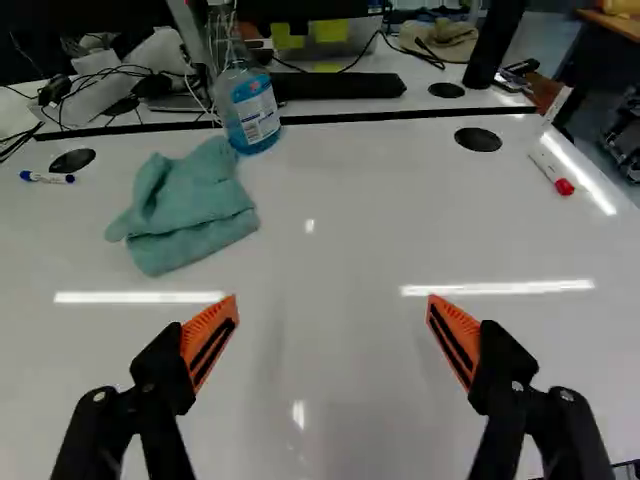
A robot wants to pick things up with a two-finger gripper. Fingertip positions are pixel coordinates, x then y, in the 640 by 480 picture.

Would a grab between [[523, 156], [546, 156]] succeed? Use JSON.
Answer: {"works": false, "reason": "off_balance"}

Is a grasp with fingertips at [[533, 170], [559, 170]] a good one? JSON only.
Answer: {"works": true}

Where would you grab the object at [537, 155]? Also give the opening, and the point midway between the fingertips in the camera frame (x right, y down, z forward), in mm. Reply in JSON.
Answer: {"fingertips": [[537, 179], [571, 180]], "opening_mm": 61, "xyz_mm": [390, -117, 404]}

